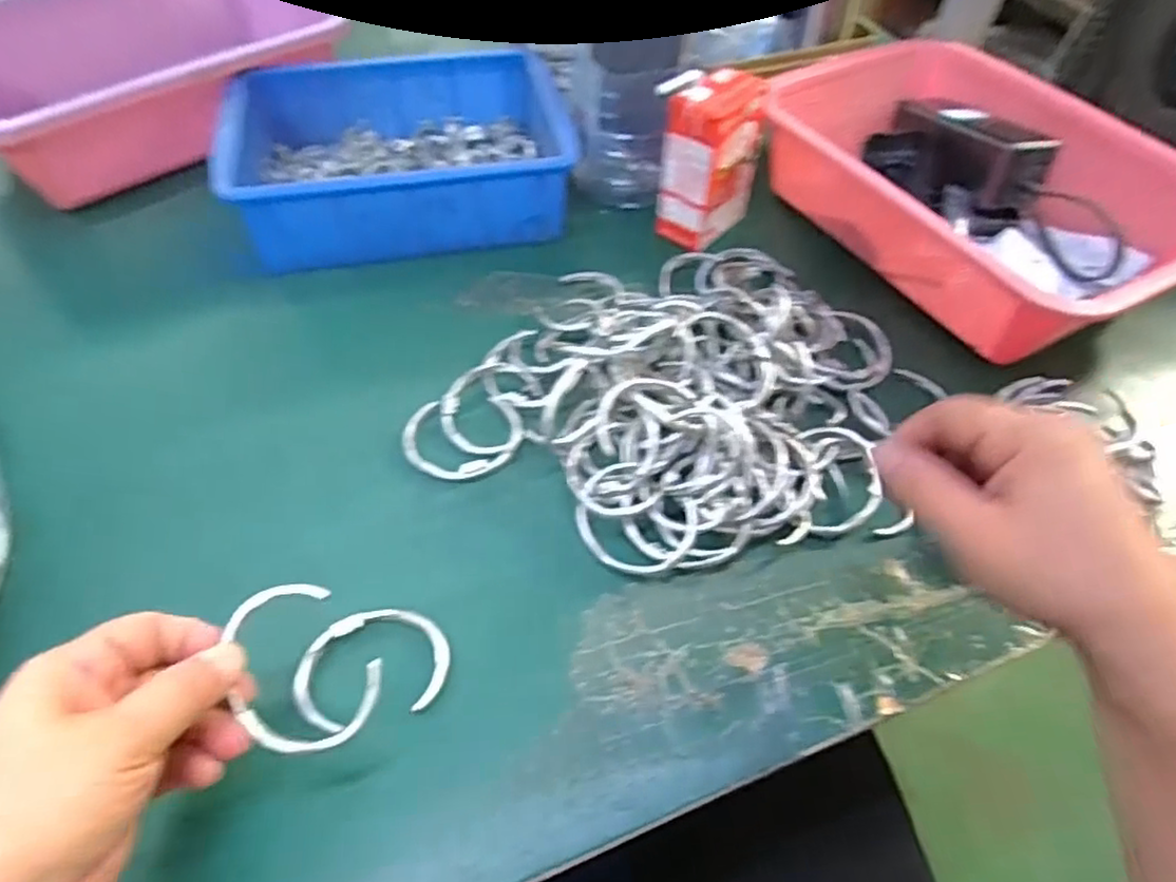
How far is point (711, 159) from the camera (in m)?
0.485
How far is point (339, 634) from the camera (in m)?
0.322
